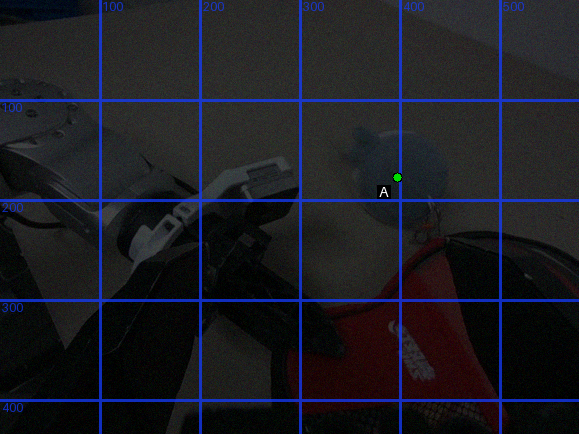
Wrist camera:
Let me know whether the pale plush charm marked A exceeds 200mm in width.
No.
